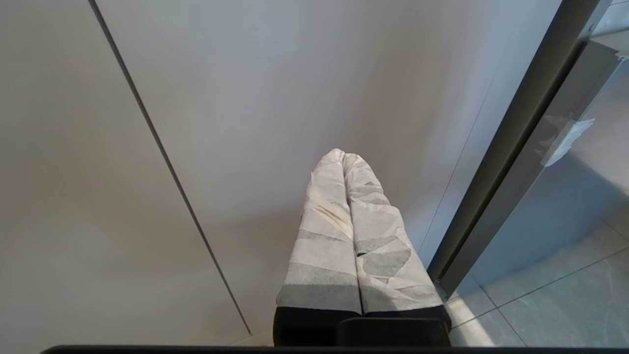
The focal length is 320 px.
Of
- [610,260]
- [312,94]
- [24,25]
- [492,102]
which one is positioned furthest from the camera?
[610,260]

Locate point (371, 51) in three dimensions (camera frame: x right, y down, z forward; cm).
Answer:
(6.5, -14.9, 36.7)

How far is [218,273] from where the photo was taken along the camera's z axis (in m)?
0.575

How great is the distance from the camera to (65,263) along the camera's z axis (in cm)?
42.0

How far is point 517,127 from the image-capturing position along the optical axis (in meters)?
0.609

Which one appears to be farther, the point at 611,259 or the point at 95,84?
the point at 611,259

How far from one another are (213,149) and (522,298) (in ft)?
3.730

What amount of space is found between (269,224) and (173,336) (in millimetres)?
374

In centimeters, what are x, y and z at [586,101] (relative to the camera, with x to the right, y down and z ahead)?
(40.2, -11.8, 46.8)

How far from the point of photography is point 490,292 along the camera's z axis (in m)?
1.080

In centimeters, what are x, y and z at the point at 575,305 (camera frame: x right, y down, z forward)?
(83.7, 39.9, 101.6)

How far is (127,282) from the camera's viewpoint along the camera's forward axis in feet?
1.628

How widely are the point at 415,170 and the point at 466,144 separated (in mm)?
113

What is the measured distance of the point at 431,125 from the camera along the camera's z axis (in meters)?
0.518

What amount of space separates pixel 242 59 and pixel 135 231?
27.6cm

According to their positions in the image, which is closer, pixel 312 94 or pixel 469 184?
pixel 312 94

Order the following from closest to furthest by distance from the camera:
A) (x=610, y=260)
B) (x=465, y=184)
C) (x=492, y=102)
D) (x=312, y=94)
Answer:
(x=312, y=94)
(x=492, y=102)
(x=465, y=184)
(x=610, y=260)

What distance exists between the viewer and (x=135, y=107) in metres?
0.313

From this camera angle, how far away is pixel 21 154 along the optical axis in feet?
0.996

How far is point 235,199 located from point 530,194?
0.598m

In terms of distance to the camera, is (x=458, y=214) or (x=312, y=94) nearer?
(x=312, y=94)

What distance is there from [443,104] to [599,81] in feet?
0.684

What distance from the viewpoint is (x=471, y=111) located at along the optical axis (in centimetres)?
53.7
